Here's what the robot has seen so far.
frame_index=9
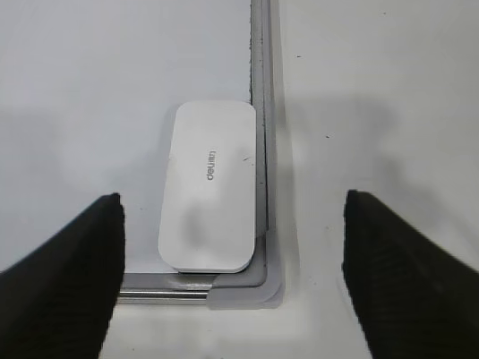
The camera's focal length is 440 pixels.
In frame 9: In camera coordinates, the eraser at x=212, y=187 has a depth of 29.0 cm.
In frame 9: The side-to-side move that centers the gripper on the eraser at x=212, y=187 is 1.1 cm left.
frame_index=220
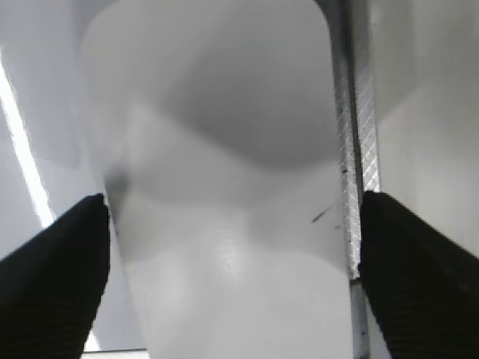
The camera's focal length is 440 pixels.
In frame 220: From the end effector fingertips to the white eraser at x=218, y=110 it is 3.3 cm.
